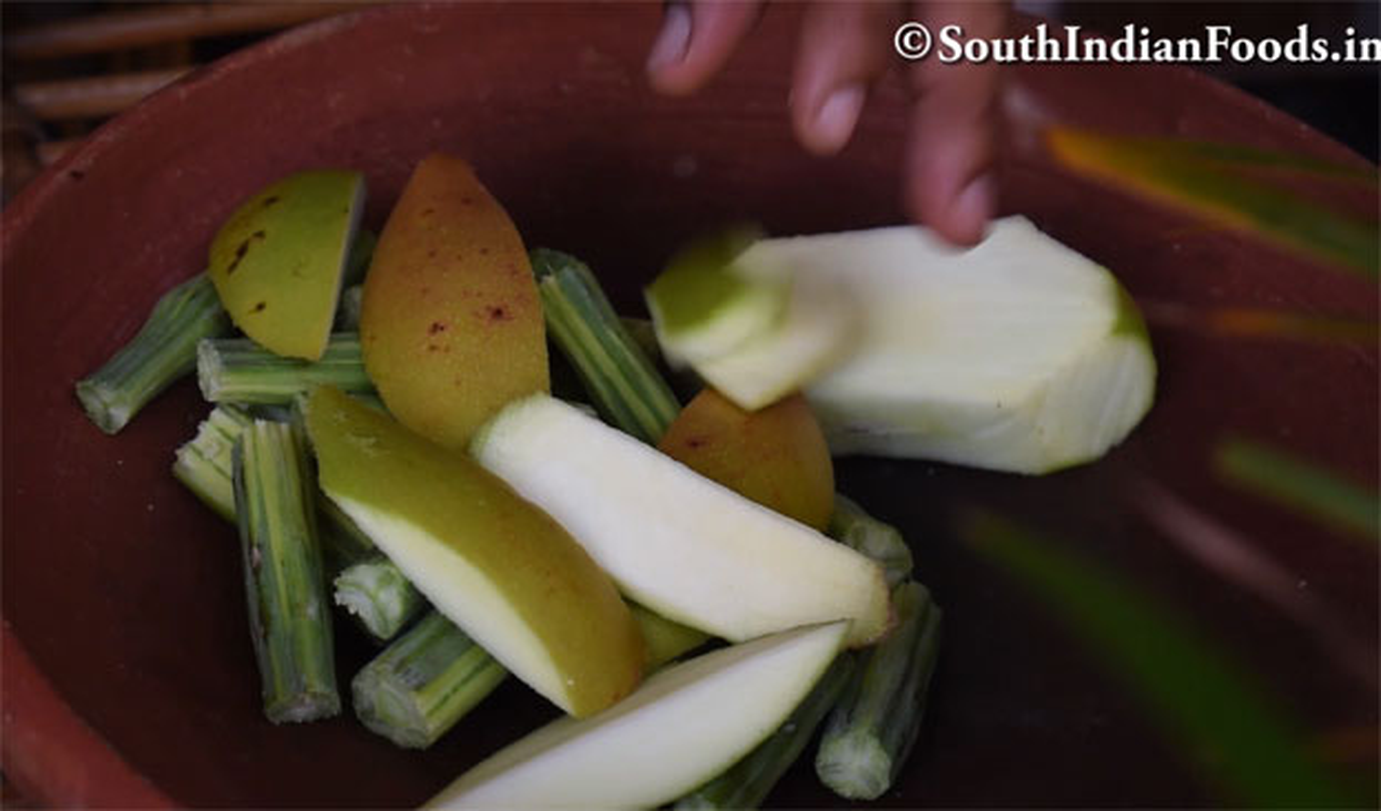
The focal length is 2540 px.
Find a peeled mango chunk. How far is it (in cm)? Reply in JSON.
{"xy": [972, 346], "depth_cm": 57.5}
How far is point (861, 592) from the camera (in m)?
0.523
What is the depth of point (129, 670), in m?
0.517
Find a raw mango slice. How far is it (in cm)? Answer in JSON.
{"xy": [289, 260], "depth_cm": 56.5}
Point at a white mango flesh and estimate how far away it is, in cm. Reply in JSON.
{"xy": [679, 528], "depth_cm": 52.7}
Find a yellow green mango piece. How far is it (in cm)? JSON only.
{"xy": [479, 557], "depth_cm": 50.6}
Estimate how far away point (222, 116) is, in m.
0.605
